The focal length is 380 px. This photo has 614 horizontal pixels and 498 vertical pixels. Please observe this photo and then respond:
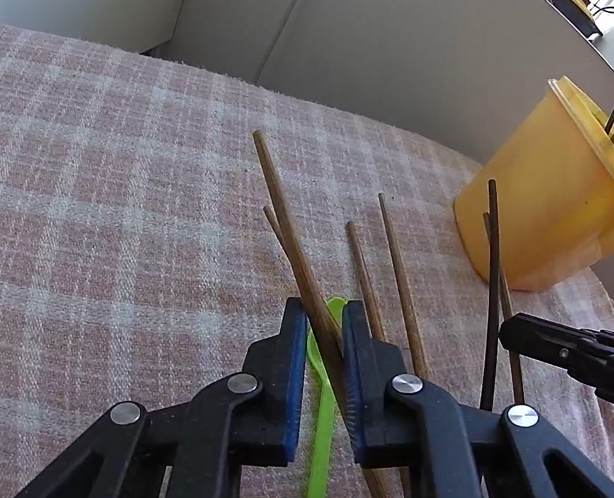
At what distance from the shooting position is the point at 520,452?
54 millimetres

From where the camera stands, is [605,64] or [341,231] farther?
[605,64]

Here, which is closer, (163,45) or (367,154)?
(367,154)

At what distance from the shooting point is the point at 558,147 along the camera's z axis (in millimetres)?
192

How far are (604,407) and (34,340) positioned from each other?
1.368 feet

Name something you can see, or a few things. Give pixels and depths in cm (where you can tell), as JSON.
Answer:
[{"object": "pink checked cloth", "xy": [45, 196], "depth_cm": 14.9}, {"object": "brown chopstick", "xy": [287, 221]}, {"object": "green plastic spoon", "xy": [321, 437], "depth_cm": 15.3}, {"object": "yellow plastic holder", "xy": [560, 196], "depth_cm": 19.6}]

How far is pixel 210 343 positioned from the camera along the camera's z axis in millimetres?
157

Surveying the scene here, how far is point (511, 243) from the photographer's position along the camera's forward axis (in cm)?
23.6

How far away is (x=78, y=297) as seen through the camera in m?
0.139

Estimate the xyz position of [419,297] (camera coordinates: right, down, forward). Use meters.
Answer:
(0.069, 0.031, 0.226)

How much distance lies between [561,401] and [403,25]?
0.394 metres

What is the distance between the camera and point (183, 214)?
7.20 inches

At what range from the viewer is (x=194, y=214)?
186 mm

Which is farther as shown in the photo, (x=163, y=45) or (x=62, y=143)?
(x=163, y=45)

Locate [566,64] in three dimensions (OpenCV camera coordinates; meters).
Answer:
(0.280, -0.194, 0.302)

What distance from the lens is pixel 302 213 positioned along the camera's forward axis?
0.719ft

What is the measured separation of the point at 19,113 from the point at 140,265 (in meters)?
0.120

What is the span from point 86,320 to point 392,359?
0.122m
